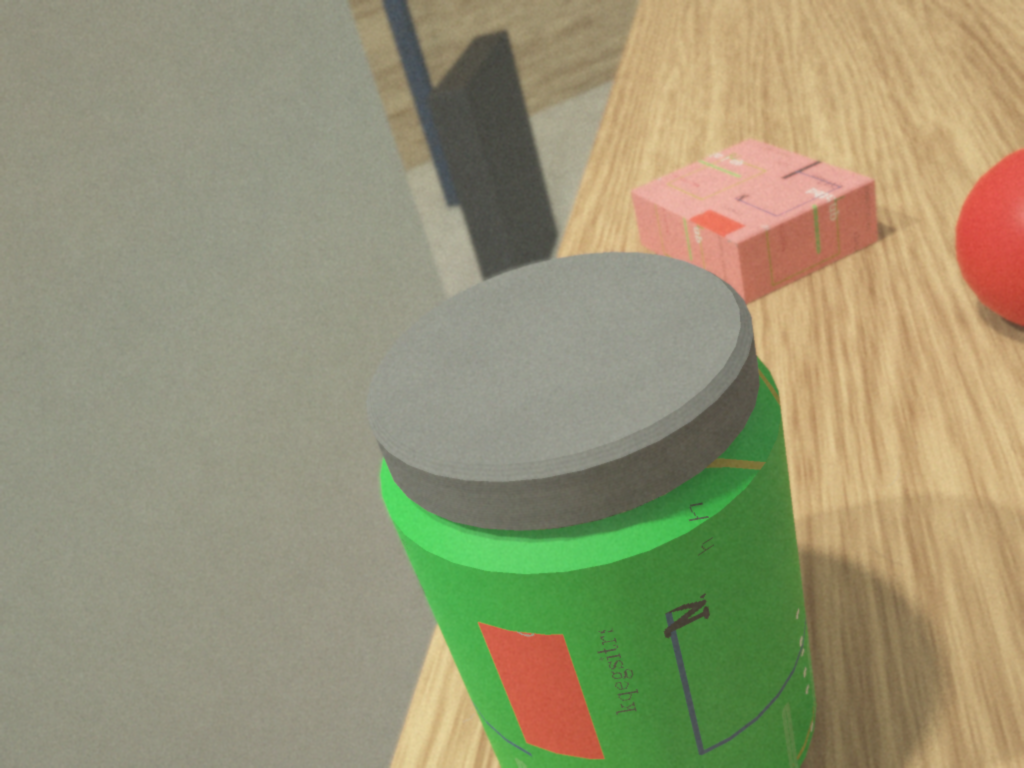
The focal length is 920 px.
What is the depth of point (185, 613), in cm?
62.1
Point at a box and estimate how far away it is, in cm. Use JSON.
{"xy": [757, 216], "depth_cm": 38.5}
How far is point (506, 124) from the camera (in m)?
2.292
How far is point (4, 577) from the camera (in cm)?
48.7
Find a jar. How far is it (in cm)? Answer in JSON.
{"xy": [603, 515], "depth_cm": 15.2}
